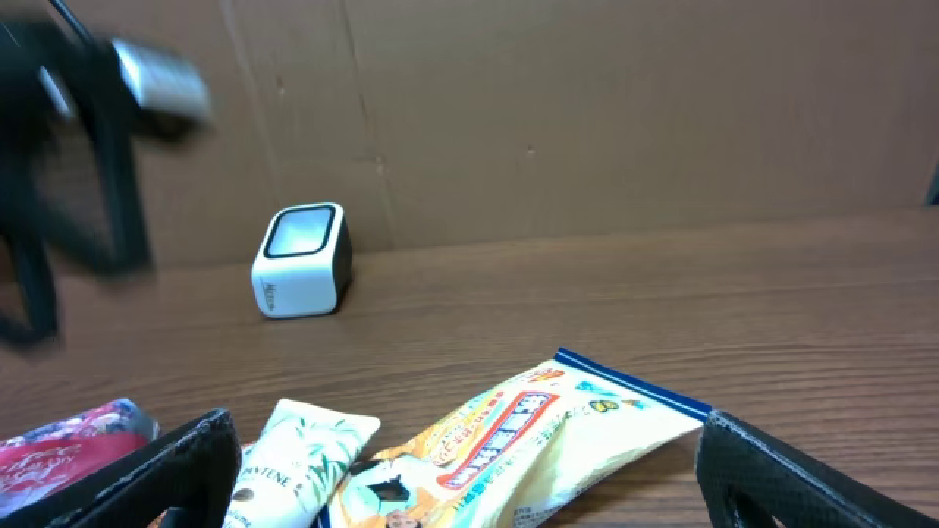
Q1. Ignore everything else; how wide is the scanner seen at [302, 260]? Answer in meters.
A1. Approximately 0.104 m

